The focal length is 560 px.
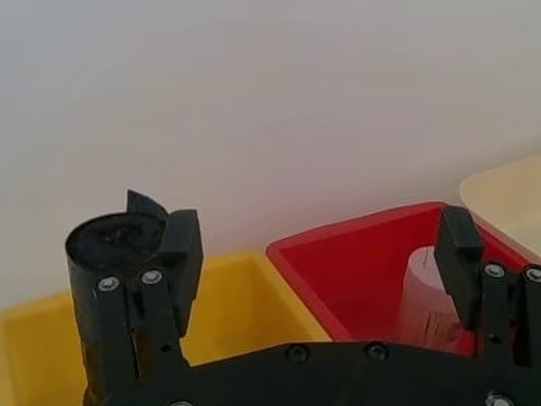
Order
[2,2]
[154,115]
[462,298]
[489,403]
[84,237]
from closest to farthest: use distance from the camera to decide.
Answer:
1. [489,403]
2. [462,298]
3. [84,237]
4. [2,2]
5. [154,115]

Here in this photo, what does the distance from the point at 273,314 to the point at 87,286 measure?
0.191 m

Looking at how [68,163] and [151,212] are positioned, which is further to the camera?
[68,163]

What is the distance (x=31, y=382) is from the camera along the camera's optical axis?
1.291 ft

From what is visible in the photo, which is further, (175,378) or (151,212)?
(151,212)

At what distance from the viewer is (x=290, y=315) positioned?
0.401 m

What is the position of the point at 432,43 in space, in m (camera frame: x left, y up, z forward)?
(-0.150, 0.148, 0.501)

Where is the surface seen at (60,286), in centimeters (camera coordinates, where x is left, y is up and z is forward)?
(17.0, -6.7, 46.9)

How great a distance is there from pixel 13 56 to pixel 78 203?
121 mm

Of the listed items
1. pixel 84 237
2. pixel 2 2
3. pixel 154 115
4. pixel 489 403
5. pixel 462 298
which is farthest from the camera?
pixel 154 115

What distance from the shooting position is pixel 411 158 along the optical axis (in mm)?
568

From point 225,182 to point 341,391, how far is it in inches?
15.26

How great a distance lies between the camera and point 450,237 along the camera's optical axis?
6.31 inches

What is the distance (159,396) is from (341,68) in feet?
1.329

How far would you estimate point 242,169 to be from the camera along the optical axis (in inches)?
19.18

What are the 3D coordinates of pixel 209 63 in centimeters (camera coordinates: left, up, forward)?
(4.6, 10.6, 42.5)

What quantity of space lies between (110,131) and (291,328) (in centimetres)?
19.6

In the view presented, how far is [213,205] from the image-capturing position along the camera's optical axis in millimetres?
494

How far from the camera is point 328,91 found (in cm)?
48.2

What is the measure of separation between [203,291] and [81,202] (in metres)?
0.117

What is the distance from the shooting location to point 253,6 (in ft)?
1.363

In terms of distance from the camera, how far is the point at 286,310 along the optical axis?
0.405 metres

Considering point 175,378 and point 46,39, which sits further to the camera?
point 46,39
